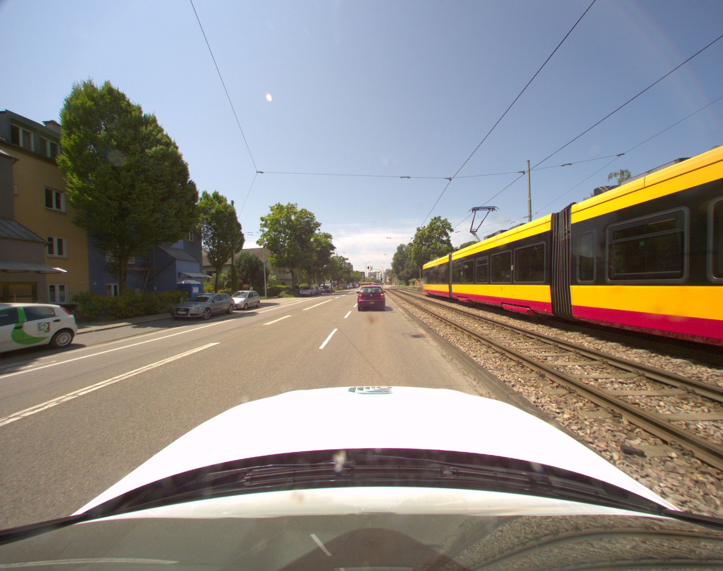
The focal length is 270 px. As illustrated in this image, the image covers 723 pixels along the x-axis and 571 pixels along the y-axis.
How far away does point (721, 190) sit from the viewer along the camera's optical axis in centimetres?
406

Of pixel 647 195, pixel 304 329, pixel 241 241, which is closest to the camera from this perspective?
pixel 647 195

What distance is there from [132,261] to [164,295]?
5472mm

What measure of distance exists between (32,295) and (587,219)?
71.2 ft

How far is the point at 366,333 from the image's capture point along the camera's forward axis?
8.33 m

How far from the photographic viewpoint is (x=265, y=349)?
650 centimetres

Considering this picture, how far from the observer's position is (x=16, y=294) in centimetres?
1278

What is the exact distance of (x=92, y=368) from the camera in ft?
17.7

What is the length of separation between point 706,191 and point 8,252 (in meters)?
22.1

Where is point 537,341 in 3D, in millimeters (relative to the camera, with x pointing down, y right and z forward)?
(1417, 4293, 6800)

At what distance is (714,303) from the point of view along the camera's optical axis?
414cm

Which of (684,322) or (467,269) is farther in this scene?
(467,269)

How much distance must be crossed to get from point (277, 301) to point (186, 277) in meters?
10.5

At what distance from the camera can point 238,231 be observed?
29.3 meters

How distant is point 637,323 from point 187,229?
22.4 meters

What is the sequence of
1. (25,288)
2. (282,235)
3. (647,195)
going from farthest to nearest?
(282,235)
(25,288)
(647,195)

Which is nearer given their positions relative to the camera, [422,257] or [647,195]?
[647,195]

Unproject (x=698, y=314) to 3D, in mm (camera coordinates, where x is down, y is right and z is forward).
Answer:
(492, 5349, 4354)

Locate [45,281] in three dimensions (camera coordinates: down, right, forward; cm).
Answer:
(-10, -1537, 1295)

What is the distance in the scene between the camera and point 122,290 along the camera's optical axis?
17.2 m

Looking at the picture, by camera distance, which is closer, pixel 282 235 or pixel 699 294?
pixel 699 294

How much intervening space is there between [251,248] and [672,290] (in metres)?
63.9

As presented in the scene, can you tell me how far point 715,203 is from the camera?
13.7 ft
